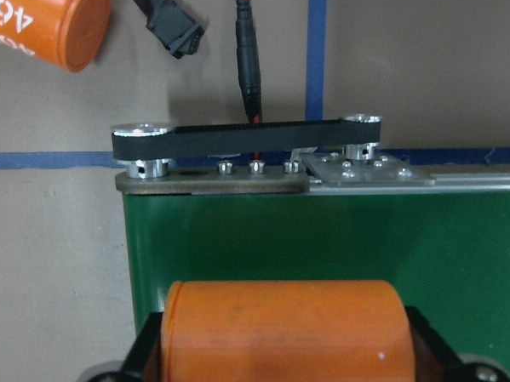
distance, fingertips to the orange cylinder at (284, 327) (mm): 38
